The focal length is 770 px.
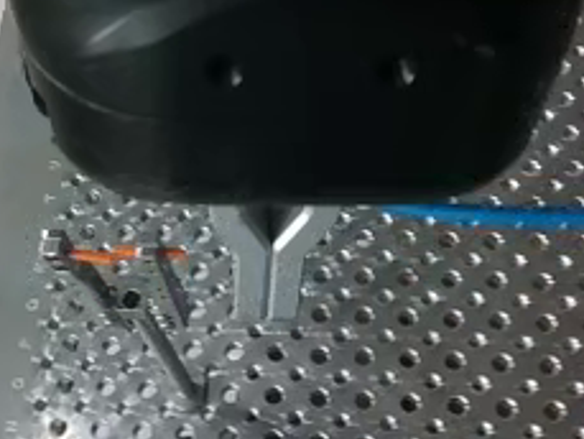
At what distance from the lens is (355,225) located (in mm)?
392

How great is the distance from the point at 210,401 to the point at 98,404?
54 mm

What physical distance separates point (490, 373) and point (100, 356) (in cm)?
18.1

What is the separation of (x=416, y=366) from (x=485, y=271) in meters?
0.057

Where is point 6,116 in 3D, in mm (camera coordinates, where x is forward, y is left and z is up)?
(431, 163, 59)

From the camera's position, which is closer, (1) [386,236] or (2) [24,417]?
(2) [24,417]

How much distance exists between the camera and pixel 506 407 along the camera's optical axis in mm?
354

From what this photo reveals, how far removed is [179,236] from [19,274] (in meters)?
0.086

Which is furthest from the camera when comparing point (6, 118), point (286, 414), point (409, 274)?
point (6, 118)

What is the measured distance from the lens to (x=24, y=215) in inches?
15.84

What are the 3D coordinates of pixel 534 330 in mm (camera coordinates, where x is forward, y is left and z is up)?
(366, -109, -51)

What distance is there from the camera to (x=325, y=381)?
358 millimetres

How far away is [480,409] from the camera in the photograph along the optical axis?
35.1 cm

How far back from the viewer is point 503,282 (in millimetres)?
379

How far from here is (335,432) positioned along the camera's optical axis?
348 millimetres

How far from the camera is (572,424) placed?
1.142ft

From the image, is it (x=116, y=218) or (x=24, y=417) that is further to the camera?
(x=116, y=218)

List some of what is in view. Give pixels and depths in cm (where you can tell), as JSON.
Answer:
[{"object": "orange clip", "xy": [108, 259], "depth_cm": 21.0}, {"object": "blue cable", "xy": [552, 218]}]
